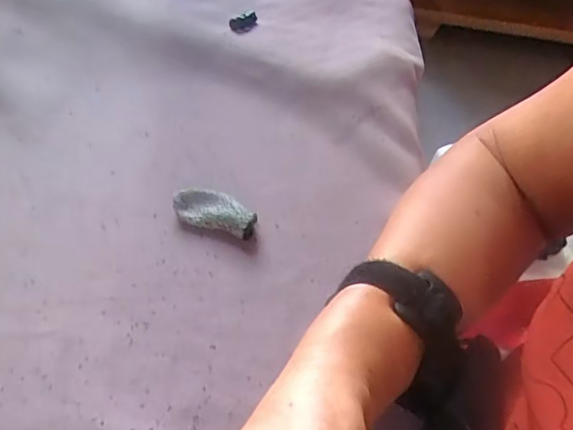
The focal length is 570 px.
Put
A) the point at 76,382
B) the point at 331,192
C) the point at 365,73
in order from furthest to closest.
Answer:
the point at 365,73
the point at 331,192
the point at 76,382

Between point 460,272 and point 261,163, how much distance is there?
177 mm

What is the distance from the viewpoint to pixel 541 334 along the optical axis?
0.223 meters

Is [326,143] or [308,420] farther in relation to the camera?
[326,143]

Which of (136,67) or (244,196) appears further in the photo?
(136,67)

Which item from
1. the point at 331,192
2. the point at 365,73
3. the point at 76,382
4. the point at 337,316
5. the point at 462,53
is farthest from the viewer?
the point at 462,53

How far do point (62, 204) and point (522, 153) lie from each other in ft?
0.960

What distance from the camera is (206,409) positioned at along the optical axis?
1.008ft

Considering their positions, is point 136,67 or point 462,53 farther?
point 462,53

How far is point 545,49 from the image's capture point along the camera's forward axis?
1593 millimetres

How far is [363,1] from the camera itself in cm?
58.2

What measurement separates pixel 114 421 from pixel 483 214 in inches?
8.98

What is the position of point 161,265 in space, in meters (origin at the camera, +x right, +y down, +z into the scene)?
(-0.080, 0.032, 0.363)

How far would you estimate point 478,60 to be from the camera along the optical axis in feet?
5.109

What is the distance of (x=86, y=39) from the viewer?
0.487m

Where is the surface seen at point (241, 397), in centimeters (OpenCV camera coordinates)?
(-2.4, 10.0, 31.2)

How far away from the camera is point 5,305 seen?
33.6cm

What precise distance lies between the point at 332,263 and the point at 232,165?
0.355 ft

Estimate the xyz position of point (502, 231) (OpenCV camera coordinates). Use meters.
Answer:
(0.120, 0.009, 0.321)

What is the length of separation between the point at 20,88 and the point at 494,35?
4.562 feet

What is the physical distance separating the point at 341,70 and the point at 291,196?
0.125 meters

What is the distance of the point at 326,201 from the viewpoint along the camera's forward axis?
1.346 feet

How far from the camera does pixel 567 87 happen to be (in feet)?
1.002
